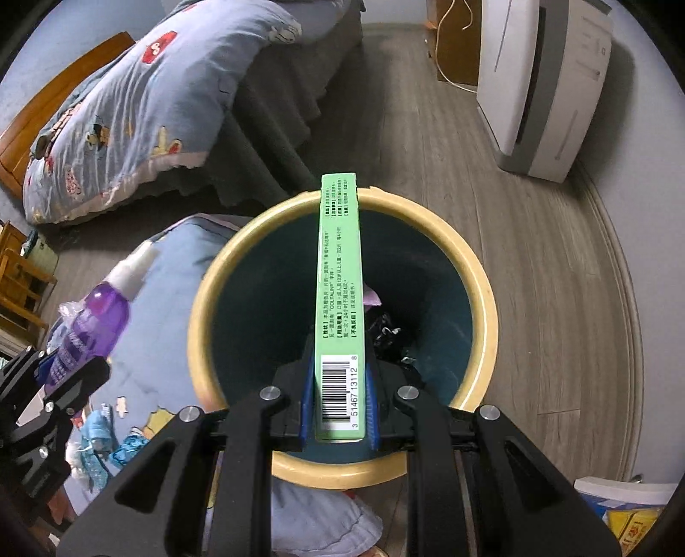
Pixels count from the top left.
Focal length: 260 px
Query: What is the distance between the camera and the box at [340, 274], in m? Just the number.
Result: 0.108
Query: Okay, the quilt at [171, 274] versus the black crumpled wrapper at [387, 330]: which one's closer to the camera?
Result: quilt
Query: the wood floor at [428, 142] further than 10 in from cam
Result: yes
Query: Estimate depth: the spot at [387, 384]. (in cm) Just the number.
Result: 8.7
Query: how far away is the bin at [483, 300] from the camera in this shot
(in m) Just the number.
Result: 0.178
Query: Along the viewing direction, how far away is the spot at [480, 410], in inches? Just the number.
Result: 2.6
